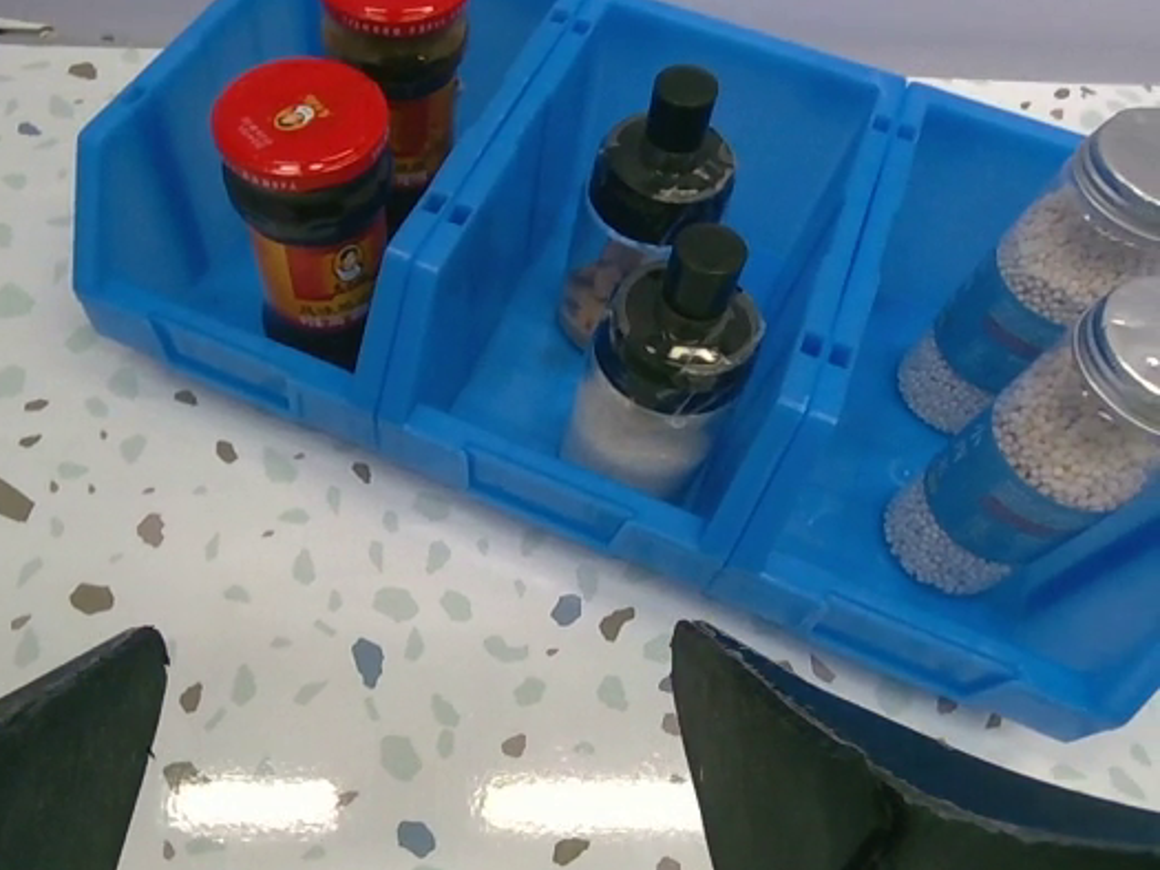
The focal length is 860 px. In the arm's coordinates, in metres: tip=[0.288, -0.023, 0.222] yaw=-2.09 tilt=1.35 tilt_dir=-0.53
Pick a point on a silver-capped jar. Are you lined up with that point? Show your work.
Silver-capped jar: pixel (1063, 449)
Spot straight below the gripper: (422, 823)
Offset right in the picture ≈ 0.222 m
Offset up in the picture ≈ 0.107 m
Picture right, in the arm's axes = (cos(yaw), sin(yaw)) = (cos(-2.09), sin(-2.09)) = (-0.496, -0.868)
Picture up, in the arm's axes = (-sin(yaw), cos(yaw)) = (0.868, -0.496)
Move = offset right × picture right + offset up × picture up = 0.222 × (-0.496, -0.868) + 0.107 × (0.868, -0.496) = (-0.017, -0.246) m
Goal = tip + move = (0.288, -0.023) + (-0.017, -0.246) = (0.271, -0.269) m
Length of the move = √((-0.017)² + (-0.246)²) = 0.247 m
Lined up (within 0.02 m)? 0.247 ≥ 0.02, so no
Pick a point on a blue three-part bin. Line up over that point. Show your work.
Blue three-part bin: pixel (878, 184)
Spot straight below the gripper: (422, 823)
Offset right in the picture ≈ 0.185 m
Offset up in the picture ≈ 0.233 m
Picture right, in the arm's axes = (cos(yaw), sin(yaw)) = (cos(-2.09), sin(-2.09)) = (-0.496, -0.868)
Picture up, in the arm's axes = (-sin(yaw), cos(yaw)) = (0.868, -0.496)
Move = offset right × picture right + offset up × picture up = 0.185 × (-0.496, -0.868) + 0.233 × (0.868, -0.496) = (0.110, -0.276) m
Goal = tip + move = (0.288, -0.023) + (0.110, -0.276) = (0.398, -0.299) m
Length of the move = √(0.110² + (-0.276)²) = 0.297 m
Already lined up (within 0.02 m)? 0.297 ≥ 0.02, so no
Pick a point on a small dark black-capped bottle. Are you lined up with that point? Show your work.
Small dark black-capped bottle: pixel (666, 168)
Spot straight below the gripper: (422, 823)
Offset right in the picture ≈ 0.093 m
Offset up in the picture ≈ 0.232 m
Picture right, in the arm's axes = (cos(yaw), sin(yaw)) = (cos(-2.09), sin(-2.09)) = (-0.496, -0.868)
Picture up, in the arm's axes = (-sin(yaw), cos(yaw)) = (0.868, -0.496)
Move = offset right × picture right + offset up × picture up = 0.093 × (-0.496, -0.868) + 0.232 × (0.868, -0.496) = (0.155, -0.196) m
Goal = tip + move = (0.288, -0.023) + (0.155, -0.196) = (0.443, -0.219) m
Length of the move = √(0.155² + (-0.196)²) = 0.250 m
Lined up (within 0.02 m)? 0.250 ≥ 0.02, so no
